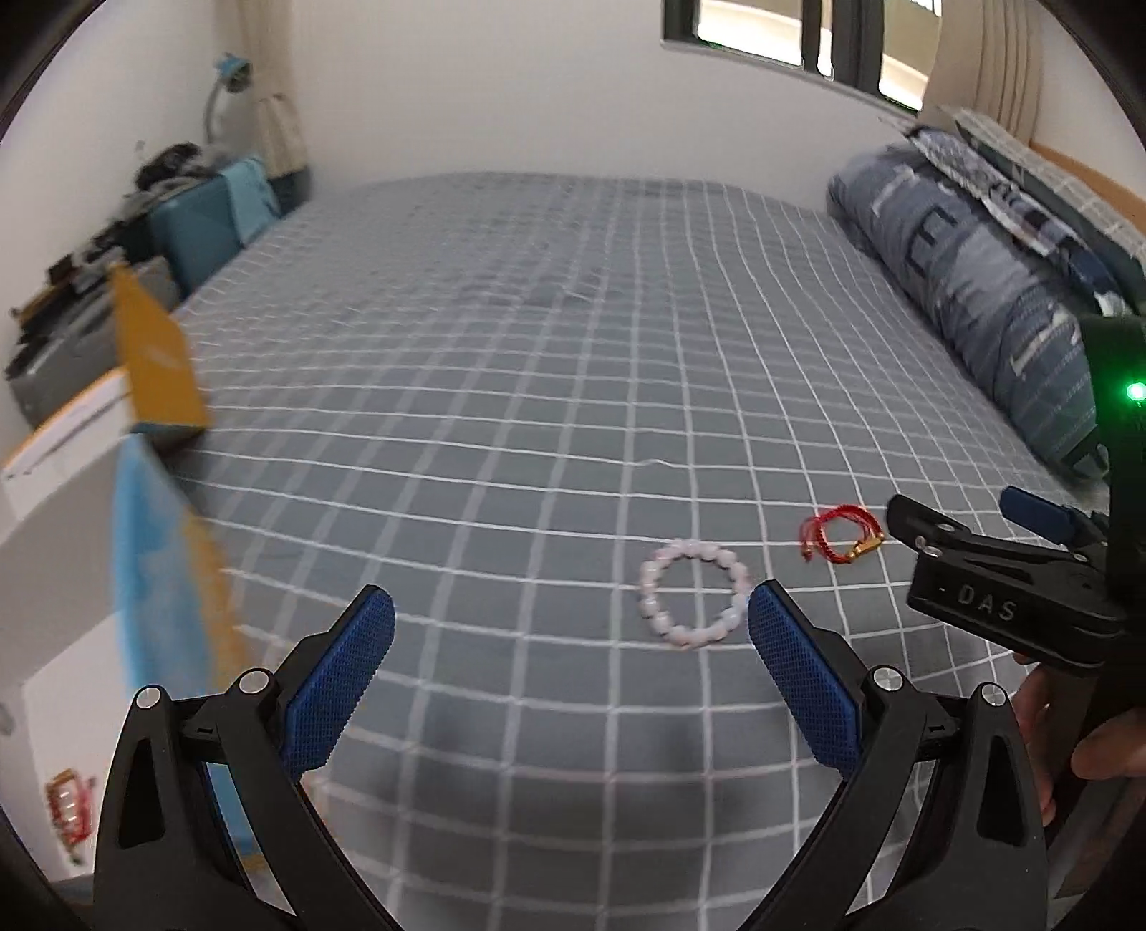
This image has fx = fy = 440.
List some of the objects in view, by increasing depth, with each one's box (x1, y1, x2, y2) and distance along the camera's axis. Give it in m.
- red string bracelet: [800, 504, 885, 565]; 0.274 m
- teal towel: [221, 156, 280, 246]; 0.754 m

